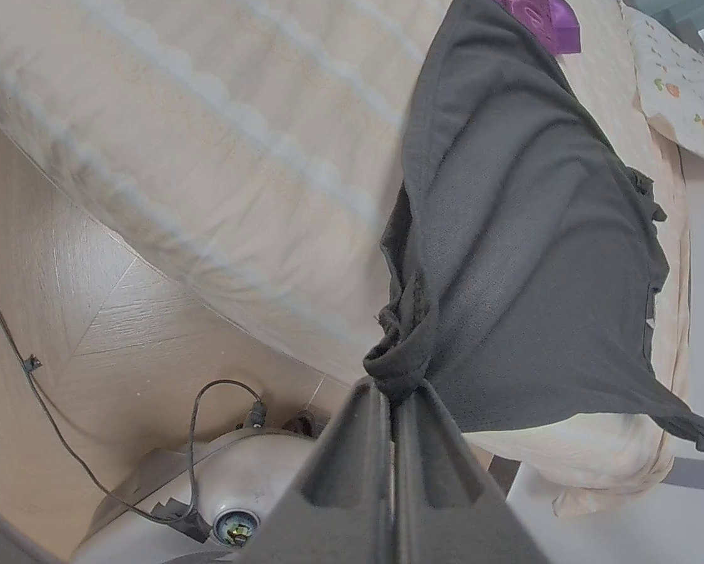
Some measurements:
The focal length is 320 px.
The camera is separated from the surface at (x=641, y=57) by 20.9 inches.
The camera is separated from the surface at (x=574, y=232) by 12.1 inches.
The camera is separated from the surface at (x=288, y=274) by 7.4 inches.
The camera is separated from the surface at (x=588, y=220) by 12.7 inches.
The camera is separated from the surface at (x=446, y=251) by 8.7 inches.
